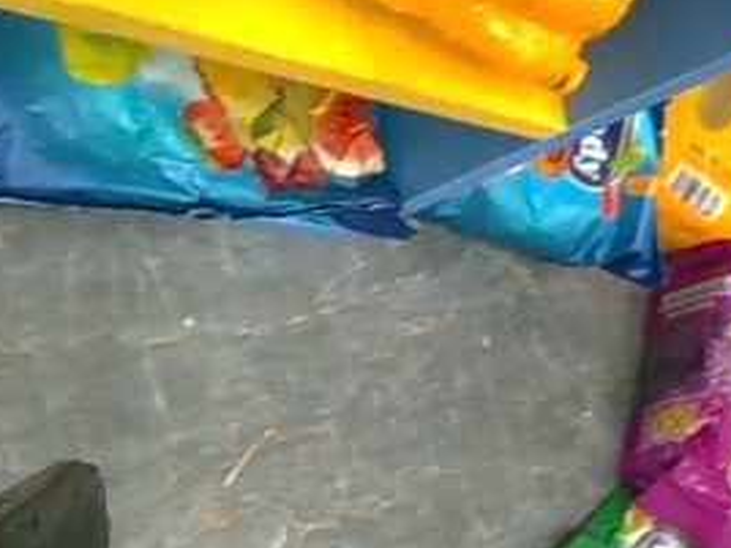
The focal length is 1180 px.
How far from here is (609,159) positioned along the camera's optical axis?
0.60 meters

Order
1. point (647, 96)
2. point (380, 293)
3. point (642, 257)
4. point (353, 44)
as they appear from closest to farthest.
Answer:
point (353, 44) < point (647, 96) < point (380, 293) < point (642, 257)

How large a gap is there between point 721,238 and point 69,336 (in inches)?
15.13

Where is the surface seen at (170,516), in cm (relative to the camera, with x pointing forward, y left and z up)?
(44.9, 7.3, -9.2)

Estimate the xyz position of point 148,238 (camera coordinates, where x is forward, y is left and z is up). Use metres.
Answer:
(0.476, 0.085, 0.013)

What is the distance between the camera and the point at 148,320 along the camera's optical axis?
0.47 meters

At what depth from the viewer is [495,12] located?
0.37 meters

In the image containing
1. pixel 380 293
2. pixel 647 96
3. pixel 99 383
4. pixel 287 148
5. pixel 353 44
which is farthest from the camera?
pixel 380 293

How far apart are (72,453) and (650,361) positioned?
34.5 cm

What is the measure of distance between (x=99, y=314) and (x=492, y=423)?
0.683 feet

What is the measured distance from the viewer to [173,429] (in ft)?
1.51

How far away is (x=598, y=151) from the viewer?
59.7cm

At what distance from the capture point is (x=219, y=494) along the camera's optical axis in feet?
1.53

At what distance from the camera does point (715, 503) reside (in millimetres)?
602

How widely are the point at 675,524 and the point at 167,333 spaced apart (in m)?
0.30

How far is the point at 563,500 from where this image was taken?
58.9 cm

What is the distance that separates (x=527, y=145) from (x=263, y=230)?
128 mm

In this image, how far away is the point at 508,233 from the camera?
58.0 centimetres

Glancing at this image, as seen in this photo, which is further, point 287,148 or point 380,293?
point 380,293

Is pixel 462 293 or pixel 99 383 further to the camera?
pixel 462 293

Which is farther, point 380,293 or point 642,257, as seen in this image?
point 642,257

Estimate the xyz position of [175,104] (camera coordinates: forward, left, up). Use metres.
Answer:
(0.446, 0.069, 0.062)

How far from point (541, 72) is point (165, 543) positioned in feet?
0.73
